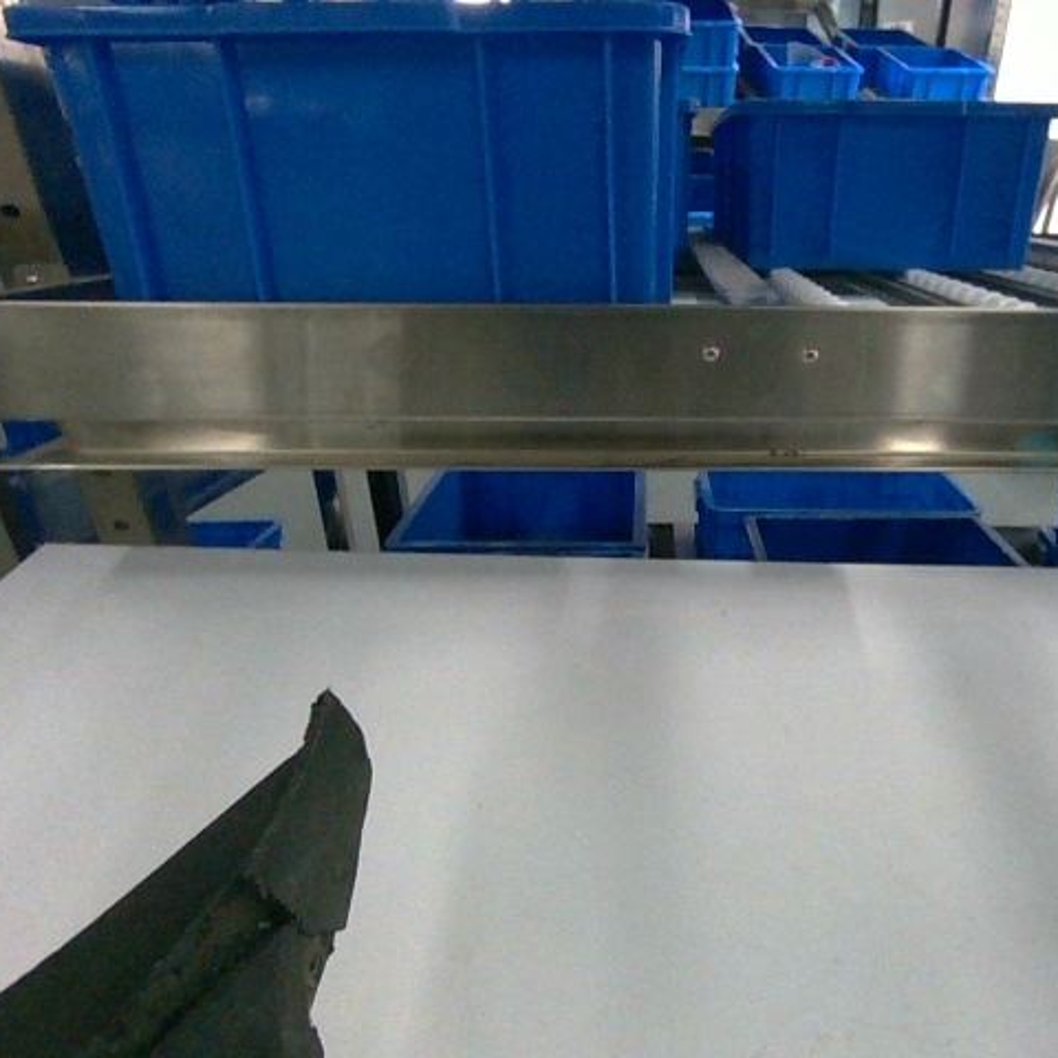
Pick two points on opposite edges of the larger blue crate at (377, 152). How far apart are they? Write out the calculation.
Physical size ≈ 32.9 cm
Edge pixels: (78, 152), (673, 152)
Apparent size = 673 - 78 = 595 px
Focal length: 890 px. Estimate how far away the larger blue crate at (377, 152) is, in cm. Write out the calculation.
Depth = focal length * physical size / apparent size = 890 * 32.9 / 595 = 49.2 cm
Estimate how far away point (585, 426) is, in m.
0.540
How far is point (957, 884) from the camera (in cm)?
39.3
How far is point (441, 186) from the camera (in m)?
0.485
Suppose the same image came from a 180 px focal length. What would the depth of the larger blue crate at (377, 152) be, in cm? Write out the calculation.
Depth = focal length * physical size / apparent size = 180 * 32.9 / 595 = 10.0 cm
